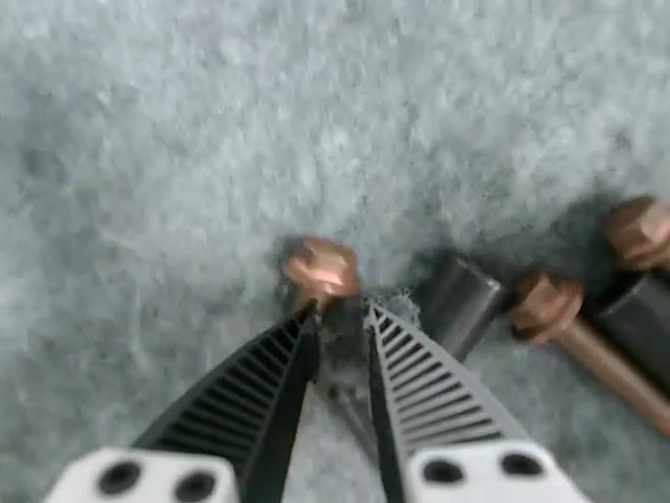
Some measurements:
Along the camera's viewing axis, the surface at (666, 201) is 11.2 centimetres out.
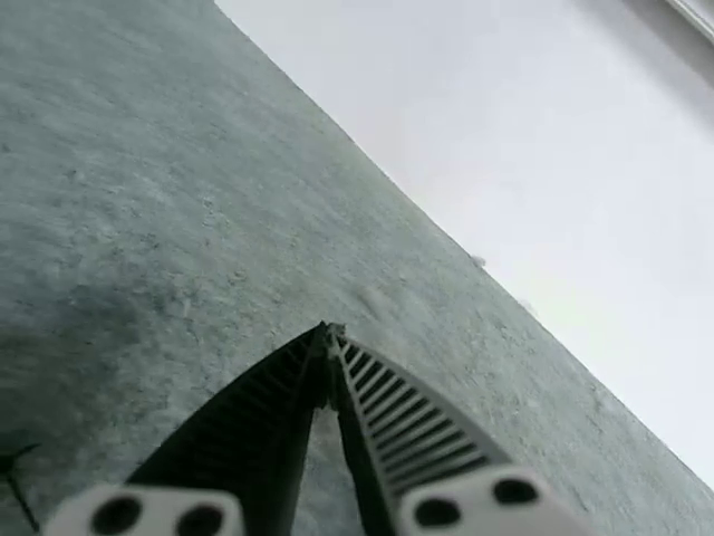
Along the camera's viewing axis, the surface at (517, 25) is 37.4 centimetres out.
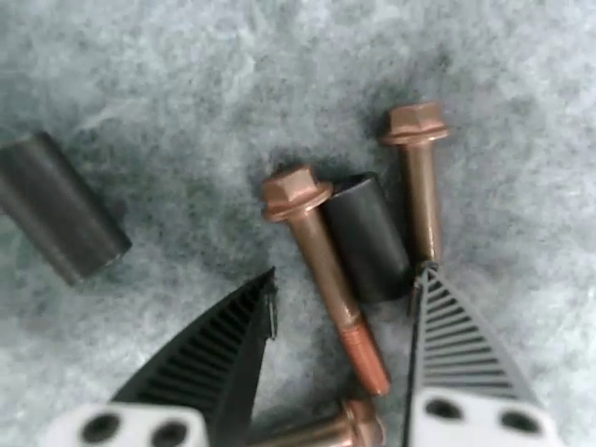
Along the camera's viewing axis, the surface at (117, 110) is 11.1 centimetres out.
